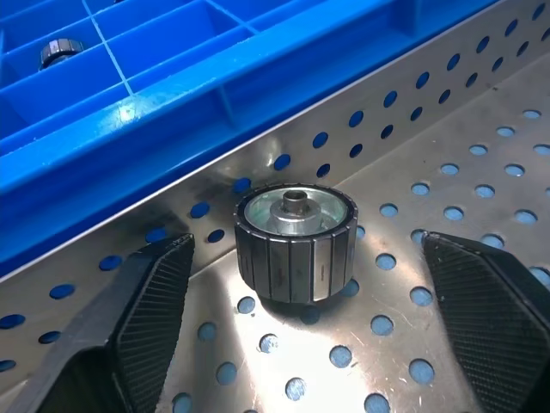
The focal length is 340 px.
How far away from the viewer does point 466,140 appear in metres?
0.14

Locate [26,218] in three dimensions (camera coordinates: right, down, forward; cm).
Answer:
(-6.7, 0.3, 9.2)

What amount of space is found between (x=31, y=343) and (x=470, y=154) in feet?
0.55

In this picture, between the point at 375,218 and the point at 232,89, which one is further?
the point at 375,218

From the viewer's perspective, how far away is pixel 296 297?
0.10 meters

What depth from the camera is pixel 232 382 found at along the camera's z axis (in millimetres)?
99

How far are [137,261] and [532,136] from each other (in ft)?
0.51

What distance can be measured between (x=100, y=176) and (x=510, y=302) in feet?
0.34

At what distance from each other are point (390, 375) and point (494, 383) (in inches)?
1.11

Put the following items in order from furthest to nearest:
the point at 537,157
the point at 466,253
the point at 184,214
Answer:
the point at 537,157 → the point at 184,214 → the point at 466,253

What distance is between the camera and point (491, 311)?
7.1cm

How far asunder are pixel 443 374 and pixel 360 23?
106 millimetres

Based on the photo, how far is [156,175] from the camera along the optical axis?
9.8 centimetres

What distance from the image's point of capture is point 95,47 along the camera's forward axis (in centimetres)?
16.3

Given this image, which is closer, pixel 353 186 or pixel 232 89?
pixel 232 89

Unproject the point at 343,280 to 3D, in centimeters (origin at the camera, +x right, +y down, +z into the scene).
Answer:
(2.1, 2.2, 10.0)

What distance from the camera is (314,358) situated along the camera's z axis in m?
0.10

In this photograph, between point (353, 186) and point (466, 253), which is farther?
point (353, 186)

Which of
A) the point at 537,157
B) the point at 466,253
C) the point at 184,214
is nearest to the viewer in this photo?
the point at 466,253

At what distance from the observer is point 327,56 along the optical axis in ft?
0.36

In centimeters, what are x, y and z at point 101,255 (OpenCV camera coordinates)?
(-4.8, 1.4, 9.5)

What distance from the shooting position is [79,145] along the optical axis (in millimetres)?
82

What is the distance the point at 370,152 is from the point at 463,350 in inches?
3.10
